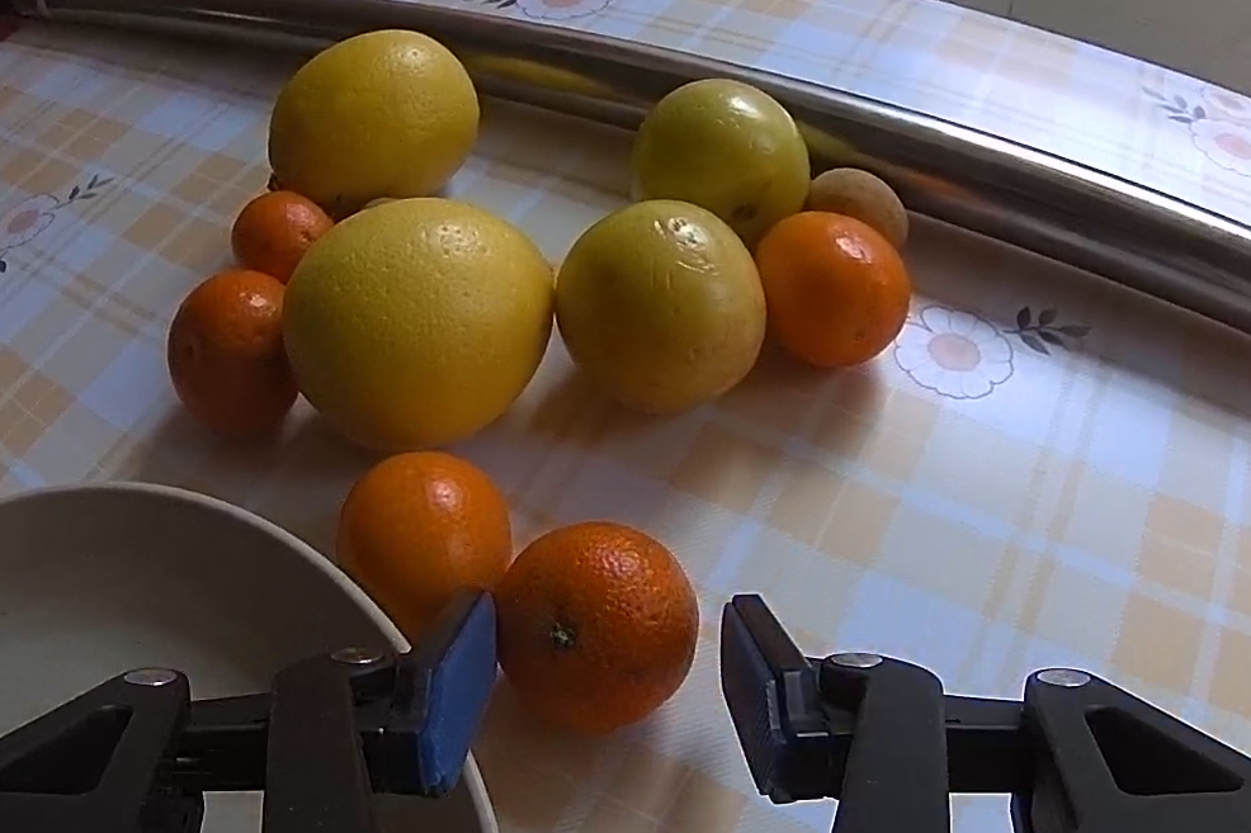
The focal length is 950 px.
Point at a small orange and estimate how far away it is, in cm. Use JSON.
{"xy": [599, 616], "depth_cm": 14.4}
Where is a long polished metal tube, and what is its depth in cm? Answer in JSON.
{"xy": [1079, 216], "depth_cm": 22.7}
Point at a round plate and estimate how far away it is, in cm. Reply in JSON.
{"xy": [28, 599], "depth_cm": 19.0}
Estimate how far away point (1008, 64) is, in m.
0.315
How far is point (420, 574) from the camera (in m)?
0.172
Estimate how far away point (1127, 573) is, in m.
0.183
